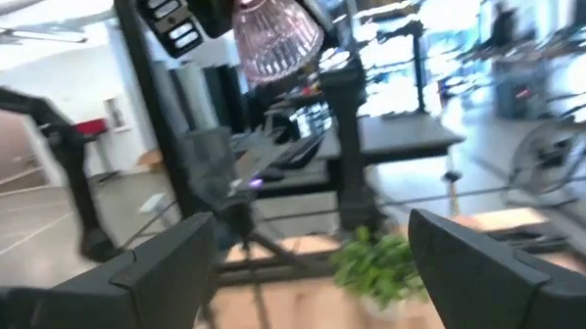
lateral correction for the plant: Right
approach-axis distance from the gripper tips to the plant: 0.294 meters
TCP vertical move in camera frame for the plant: Down
